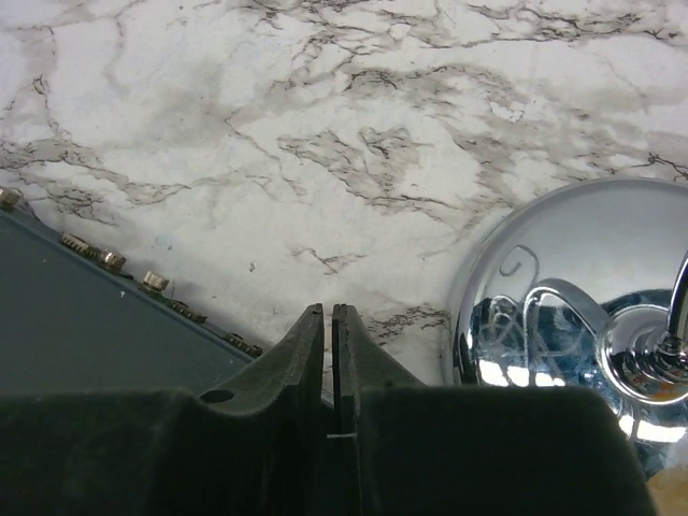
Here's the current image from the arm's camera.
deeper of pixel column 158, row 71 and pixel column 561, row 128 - Pixel column 158, row 71
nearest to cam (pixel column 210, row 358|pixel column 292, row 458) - Pixel column 292, row 458
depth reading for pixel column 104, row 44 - 9.4 in
